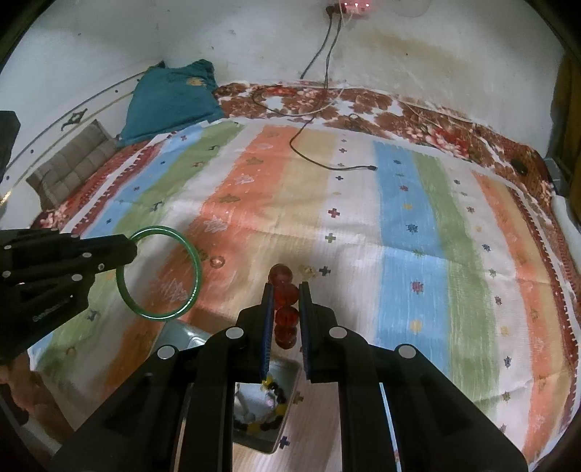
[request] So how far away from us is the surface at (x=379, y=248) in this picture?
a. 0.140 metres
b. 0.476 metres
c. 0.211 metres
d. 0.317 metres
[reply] d. 0.317 metres
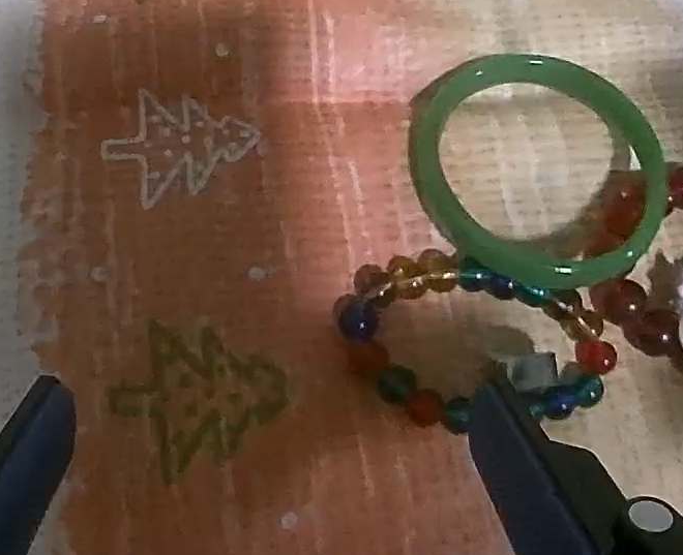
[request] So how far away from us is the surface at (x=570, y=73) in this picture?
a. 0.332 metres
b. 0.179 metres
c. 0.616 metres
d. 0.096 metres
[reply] b. 0.179 metres
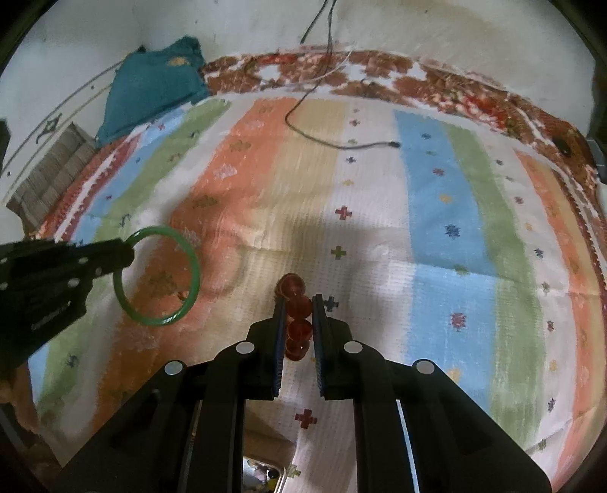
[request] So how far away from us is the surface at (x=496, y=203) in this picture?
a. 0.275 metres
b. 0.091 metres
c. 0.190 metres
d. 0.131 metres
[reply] a. 0.275 metres
